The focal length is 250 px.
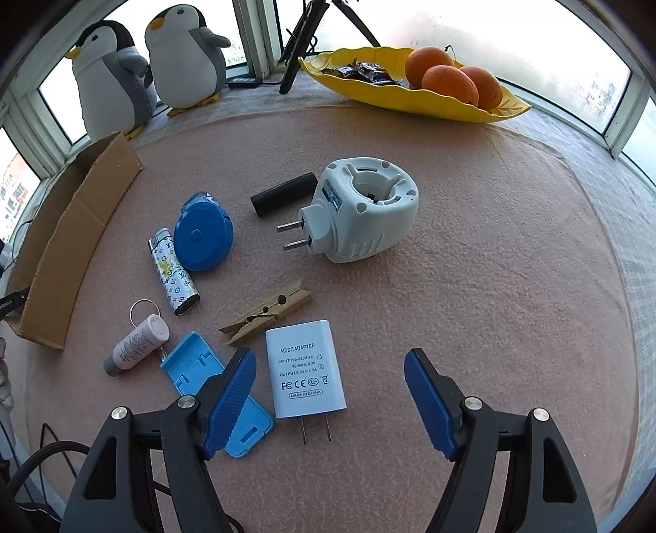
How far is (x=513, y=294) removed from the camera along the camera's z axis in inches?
5.85

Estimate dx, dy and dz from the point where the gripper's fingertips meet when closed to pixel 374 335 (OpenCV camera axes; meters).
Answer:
(0.025, -0.007, 0.016)

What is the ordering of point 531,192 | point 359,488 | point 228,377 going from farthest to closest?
point 531,192, point 359,488, point 228,377

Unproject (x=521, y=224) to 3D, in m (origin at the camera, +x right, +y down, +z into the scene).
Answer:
(0.171, -0.053, 0.173)

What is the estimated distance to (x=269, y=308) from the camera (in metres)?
0.14

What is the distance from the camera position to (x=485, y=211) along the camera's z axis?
179 mm

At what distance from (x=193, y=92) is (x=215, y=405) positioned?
0.44m

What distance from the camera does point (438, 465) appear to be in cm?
11.0

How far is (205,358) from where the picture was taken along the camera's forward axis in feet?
0.46

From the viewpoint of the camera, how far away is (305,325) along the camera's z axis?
0.422 feet

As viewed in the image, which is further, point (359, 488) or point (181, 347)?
point (181, 347)

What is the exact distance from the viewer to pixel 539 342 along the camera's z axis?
133 mm

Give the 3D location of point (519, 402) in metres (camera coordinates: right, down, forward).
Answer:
(0.126, 0.077, 0.119)

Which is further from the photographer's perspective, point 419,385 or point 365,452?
point 365,452

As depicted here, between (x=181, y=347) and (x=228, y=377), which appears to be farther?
(x=181, y=347)

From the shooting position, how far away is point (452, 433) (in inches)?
2.45

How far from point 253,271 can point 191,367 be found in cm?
7.8

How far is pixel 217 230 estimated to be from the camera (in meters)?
0.16

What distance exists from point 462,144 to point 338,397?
0.886 ft

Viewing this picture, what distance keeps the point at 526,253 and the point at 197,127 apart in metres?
0.41

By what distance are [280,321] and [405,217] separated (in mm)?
95

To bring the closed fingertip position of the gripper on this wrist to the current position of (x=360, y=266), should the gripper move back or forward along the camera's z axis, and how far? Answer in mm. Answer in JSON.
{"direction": "forward", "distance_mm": 35}

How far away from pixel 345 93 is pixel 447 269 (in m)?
0.22

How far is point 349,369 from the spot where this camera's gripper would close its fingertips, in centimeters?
1.8

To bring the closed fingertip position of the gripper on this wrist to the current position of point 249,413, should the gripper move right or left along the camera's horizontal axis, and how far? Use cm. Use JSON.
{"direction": "left", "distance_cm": 4.6}

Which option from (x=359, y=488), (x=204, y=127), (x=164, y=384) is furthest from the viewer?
(x=204, y=127)

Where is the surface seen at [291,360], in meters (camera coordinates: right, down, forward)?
(-0.019, 0.037, 0.121)
